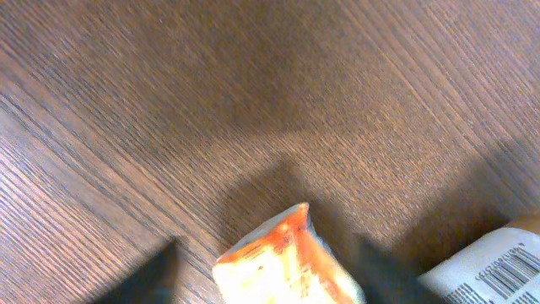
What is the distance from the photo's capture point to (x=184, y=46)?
0.14 m

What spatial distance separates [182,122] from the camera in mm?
138

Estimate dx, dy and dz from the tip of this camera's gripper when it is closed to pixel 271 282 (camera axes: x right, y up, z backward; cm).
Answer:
(0.1, -2.0, -1.8)

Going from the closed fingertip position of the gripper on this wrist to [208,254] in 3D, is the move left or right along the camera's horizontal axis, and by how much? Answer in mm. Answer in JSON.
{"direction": "left", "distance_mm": 30}

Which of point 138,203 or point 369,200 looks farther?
point 369,200

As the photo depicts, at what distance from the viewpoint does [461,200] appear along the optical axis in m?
0.17

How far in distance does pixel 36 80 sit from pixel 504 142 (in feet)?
0.87

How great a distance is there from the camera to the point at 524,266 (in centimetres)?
12.6

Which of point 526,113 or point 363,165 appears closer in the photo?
point 363,165

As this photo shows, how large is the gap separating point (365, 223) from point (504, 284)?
0.212ft

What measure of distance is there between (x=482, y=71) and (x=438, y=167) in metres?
0.07

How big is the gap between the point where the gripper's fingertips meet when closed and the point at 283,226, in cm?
2.2

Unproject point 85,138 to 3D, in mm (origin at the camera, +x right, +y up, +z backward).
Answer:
(-89, 7, -130)

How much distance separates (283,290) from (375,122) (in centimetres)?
10.3

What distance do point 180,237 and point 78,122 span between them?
0.07 metres

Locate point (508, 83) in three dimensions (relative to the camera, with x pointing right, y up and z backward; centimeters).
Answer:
(15.5, 4.5, -17.6)

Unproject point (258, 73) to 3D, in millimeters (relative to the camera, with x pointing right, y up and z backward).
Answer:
(-7, 42, -147)

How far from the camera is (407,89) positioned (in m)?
0.16

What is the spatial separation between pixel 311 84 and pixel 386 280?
0.11 metres

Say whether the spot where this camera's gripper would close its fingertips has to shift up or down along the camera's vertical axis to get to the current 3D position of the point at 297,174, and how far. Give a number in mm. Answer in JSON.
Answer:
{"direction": "up", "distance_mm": 22}

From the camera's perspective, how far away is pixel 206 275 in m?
0.14

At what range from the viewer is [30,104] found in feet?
0.42

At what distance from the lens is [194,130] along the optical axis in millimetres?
139

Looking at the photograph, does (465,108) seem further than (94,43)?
Yes

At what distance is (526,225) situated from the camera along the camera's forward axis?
143mm
